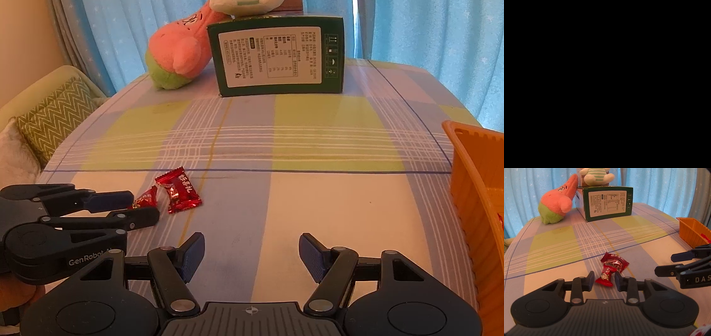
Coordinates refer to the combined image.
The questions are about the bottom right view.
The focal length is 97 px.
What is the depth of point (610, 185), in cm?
29.5
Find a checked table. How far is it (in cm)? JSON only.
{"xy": [555, 248], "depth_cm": 23.0}
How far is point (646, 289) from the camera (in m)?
0.080
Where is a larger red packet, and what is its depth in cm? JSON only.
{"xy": [616, 263], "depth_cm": 17.8}
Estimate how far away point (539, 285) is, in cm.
14.9
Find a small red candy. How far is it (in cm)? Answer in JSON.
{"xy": [605, 277], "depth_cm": 15.3}
